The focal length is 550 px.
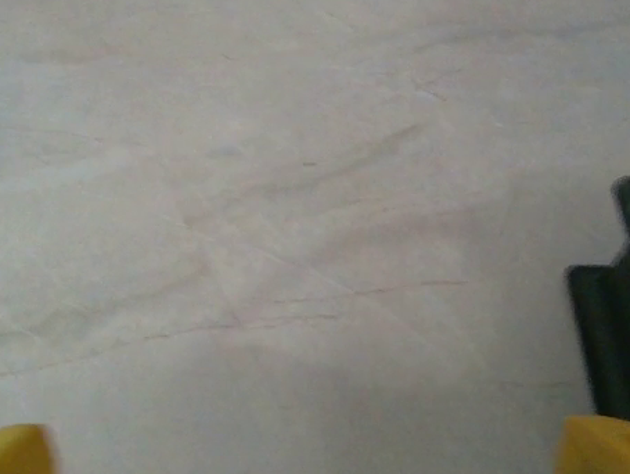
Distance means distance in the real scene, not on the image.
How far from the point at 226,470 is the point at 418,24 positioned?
0.21m

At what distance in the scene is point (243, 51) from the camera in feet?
0.84

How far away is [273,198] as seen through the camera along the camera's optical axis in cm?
20.2

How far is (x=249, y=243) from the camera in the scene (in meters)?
0.19

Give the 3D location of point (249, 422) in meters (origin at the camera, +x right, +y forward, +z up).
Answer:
(-0.019, 0.153, -0.053)

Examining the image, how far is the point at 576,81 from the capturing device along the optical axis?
0.755 feet

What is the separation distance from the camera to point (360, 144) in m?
0.22

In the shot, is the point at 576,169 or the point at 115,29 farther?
the point at 115,29

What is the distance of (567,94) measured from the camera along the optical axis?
225 mm

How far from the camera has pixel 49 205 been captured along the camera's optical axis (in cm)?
20.6

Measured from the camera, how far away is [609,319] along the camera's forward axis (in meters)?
0.16

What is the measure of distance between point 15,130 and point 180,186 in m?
0.09

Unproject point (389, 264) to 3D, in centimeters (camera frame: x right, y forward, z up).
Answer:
(2.5, 18.2, -0.9)

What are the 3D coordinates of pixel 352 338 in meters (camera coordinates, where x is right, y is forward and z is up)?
(0.011, 0.166, -0.031)

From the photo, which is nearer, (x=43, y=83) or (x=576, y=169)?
(x=576, y=169)

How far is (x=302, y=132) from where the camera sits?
0.726 feet

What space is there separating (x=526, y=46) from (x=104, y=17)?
209 millimetres

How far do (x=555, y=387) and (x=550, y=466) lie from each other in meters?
0.02

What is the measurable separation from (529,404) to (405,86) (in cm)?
14.0

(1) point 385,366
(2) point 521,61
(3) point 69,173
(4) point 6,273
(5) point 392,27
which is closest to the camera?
(1) point 385,366

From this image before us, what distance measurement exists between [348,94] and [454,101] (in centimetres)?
4.4

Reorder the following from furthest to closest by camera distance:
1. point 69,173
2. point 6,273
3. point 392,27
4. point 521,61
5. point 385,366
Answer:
point 392,27
point 521,61
point 69,173
point 6,273
point 385,366

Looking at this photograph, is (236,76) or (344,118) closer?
(344,118)
